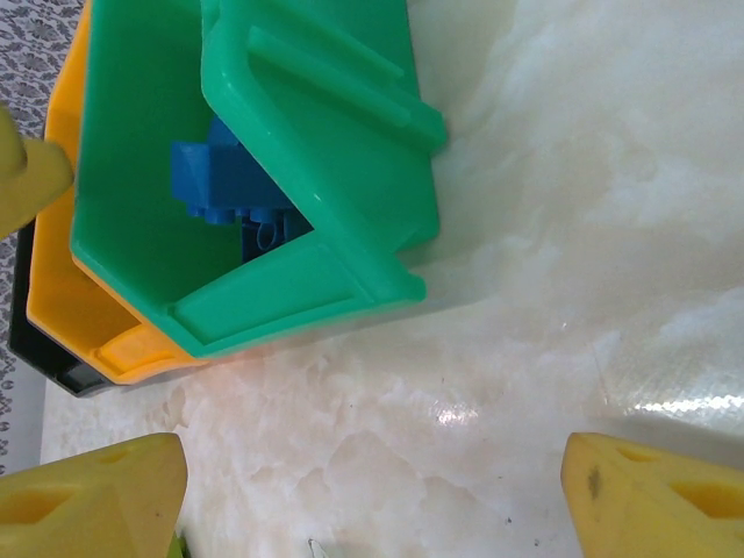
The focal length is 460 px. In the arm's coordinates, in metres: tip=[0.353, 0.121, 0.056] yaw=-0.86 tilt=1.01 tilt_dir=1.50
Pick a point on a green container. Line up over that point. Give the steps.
Green container: at (310, 80)
Where the gripper would land: (500, 435)
Error right in the picture ≈ -0.005 m
Error up in the picture ≈ 0.082 m
Picture right, in the arm's axes = (cos(yaw), sin(yaw)) = (cos(-0.86), sin(-0.86)) = (0.652, -0.758)
Picture up, in the arm's axes = (-sin(yaw), cos(yaw)) = (0.758, 0.652)
Move = error right × picture right + error up × picture up = -0.005 × (0.652, -0.758) + 0.082 × (0.758, 0.652) = (0.059, 0.057) m
Goal = tip + move = (0.353, 0.121) + (0.059, 0.057) = (0.412, 0.178) m
Length of the move = √(0.059² + 0.057²) = 0.082 m
Lined up before the move (within 0.02 m)? 0.082 ≥ 0.02, so no
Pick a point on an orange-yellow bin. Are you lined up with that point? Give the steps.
Orange-yellow bin: at (71, 308)
Where the gripper would land: (500, 435)
Error right in the picture ≈ -0.237 m
Error up in the picture ≈ 0.053 m
Picture right, in the arm's axes = (cos(yaw), sin(yaw)) = (cos(-0.86), sin(-0.86)) = (0.652, -0.758)
Picture up, in the arm's axes = (-sin(yaw), cos(yaw)) = (0.758, 0.652)
Move = error right × picture right + error up × picture up = -0.237 × (0.652, -0.758) + 0.053 × (0.758, 0.652) = (-0.114, 0.214) m
Goal = tip + move = (0.353, 0.121) + (-0.114, 0.214) = (0.239, 0.335) m
Length of the move = √((-0.114)² + 0.214²) = 0.242 m
Lined up (within 0.02 m)? 0.242 ≥ 0.02, so no
